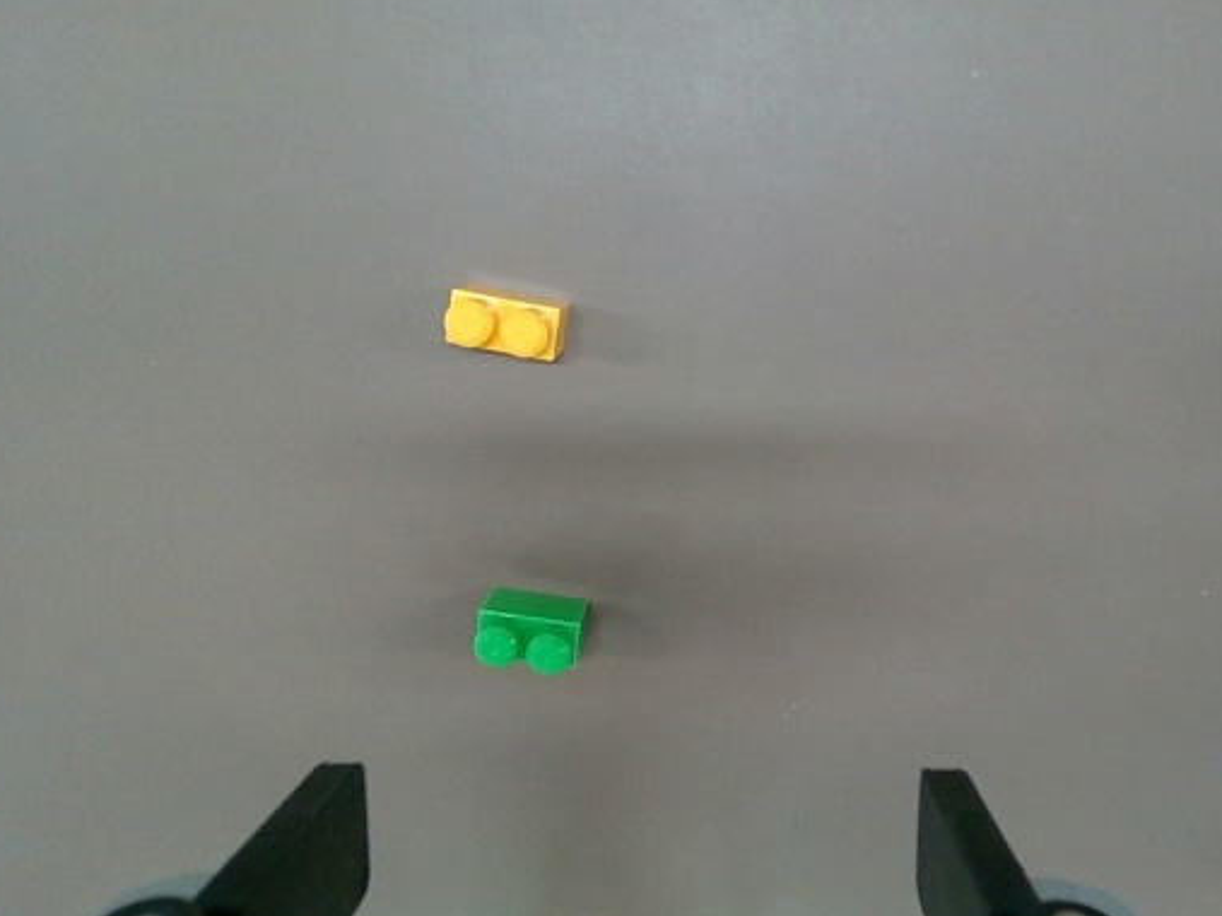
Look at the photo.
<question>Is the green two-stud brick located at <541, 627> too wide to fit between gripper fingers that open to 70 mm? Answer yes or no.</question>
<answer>No.</answer>
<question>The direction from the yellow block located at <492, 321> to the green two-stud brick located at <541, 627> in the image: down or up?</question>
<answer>Down.</answer>
